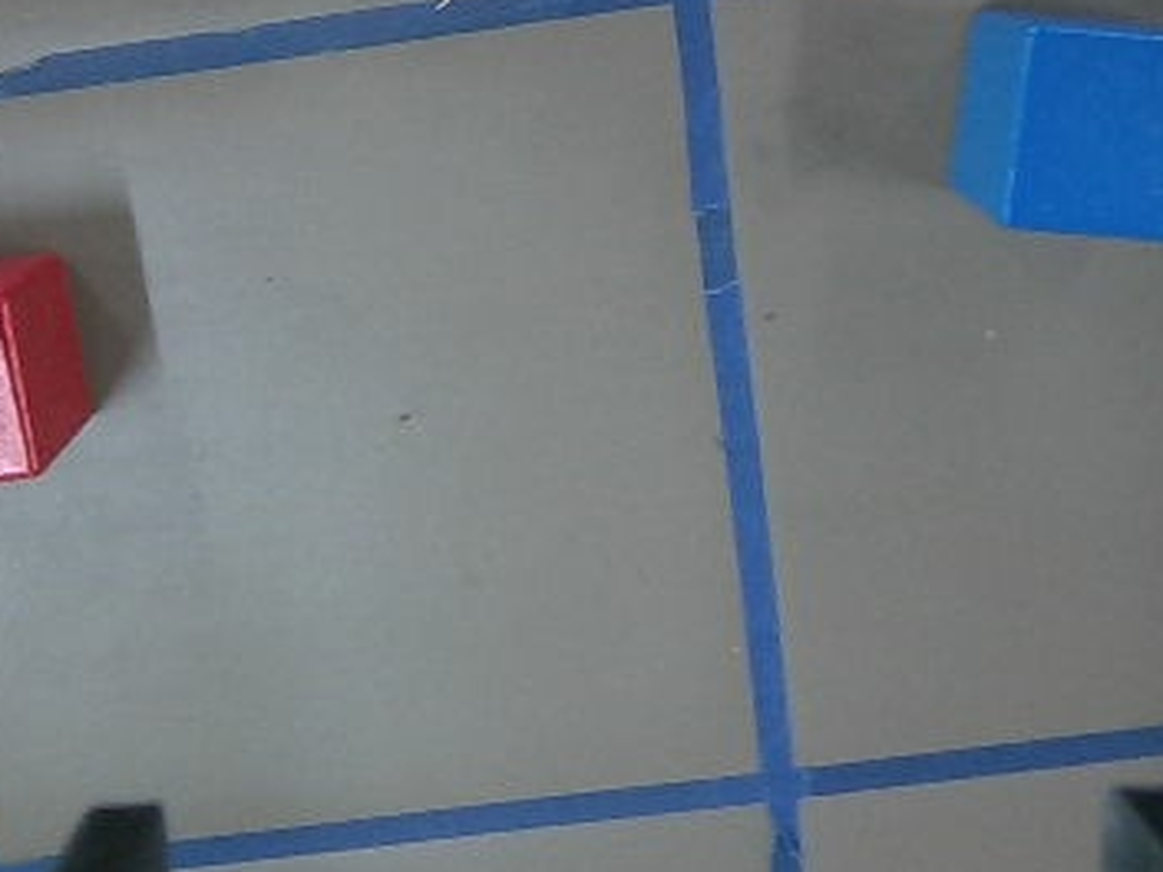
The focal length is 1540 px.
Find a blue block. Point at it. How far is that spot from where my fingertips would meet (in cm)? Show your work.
Where the fingertips would meet: at (625, 830), depth ≈ 16.0 cm
Blue block: at (1095, 130), depth ≈ 36.4 cm
Ahead = object depth - fingertip depth = 36.4 - 16.0 = 20.4 cm
Right of the fingertips ≈ 12.6 cm
Down from the fingertips ≈ -9.3 cm
Straight-line distance = √(ahead² + right² + down²) = √(20.4² + 12.6² + (-9.3)²) = 25.7 cm
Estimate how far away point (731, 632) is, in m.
0.45
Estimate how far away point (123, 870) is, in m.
0.13
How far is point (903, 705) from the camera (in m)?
0.45
